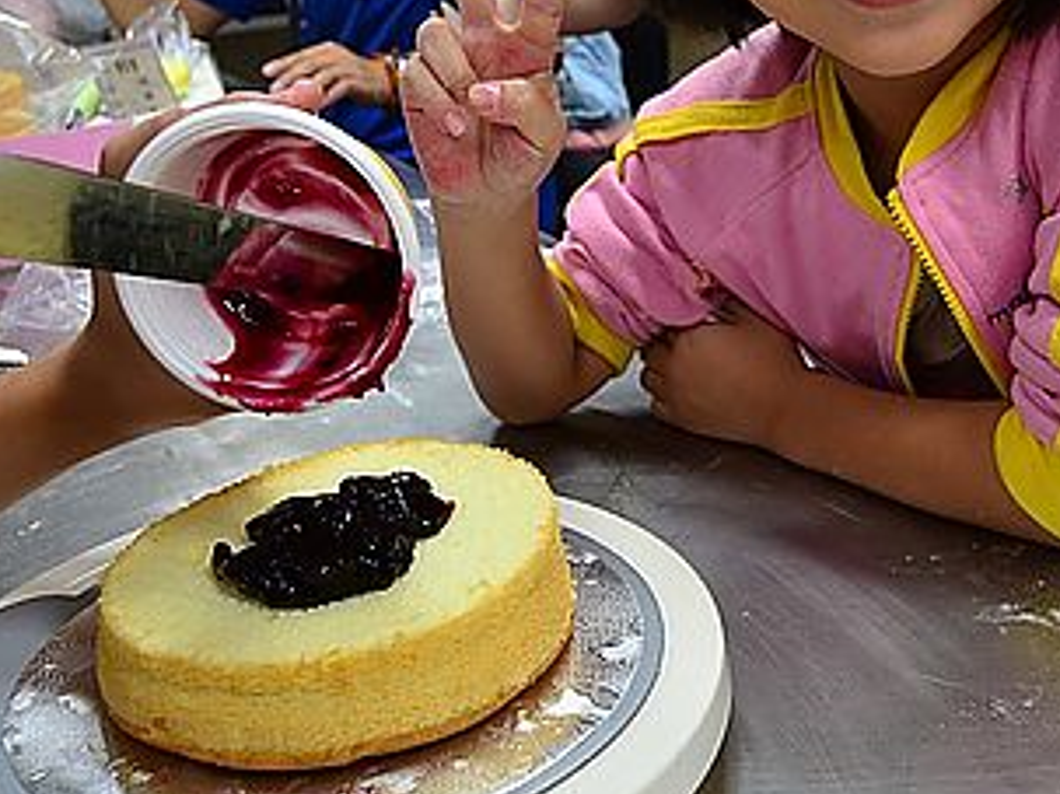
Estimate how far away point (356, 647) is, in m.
0.646
